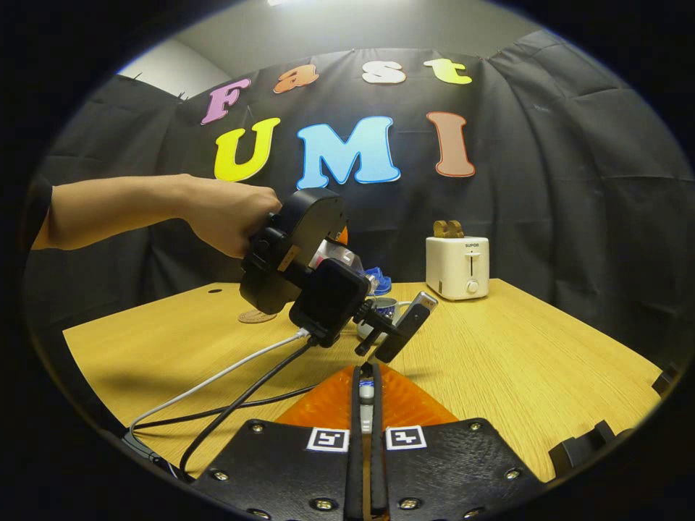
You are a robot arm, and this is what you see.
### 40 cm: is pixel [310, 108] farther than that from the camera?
yes

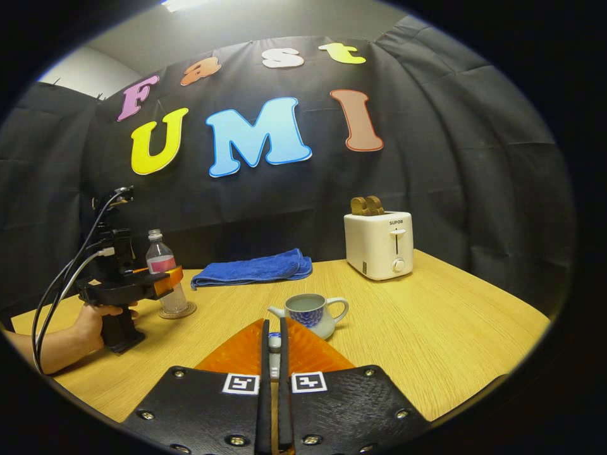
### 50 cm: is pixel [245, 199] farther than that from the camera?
yes

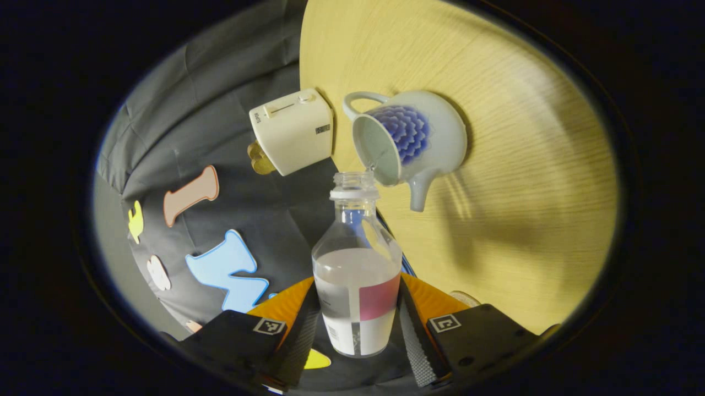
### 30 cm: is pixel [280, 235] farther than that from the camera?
yes

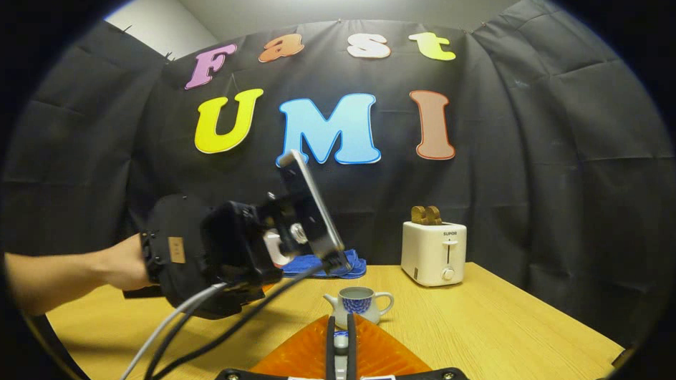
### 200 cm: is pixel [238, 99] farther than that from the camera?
no

